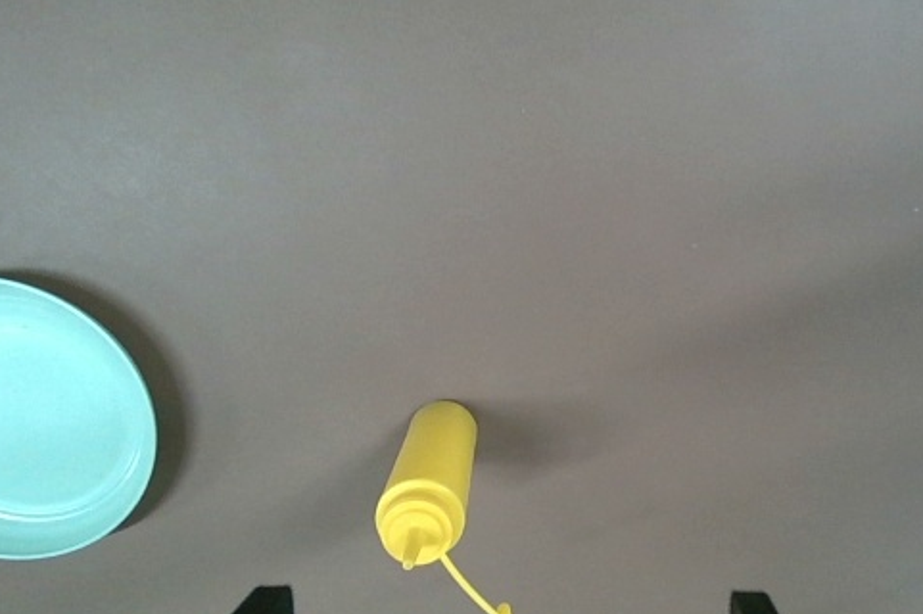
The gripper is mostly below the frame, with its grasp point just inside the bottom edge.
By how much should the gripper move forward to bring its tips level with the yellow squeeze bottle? Approximately 22.2 centimetres.
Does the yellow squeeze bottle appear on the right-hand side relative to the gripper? no
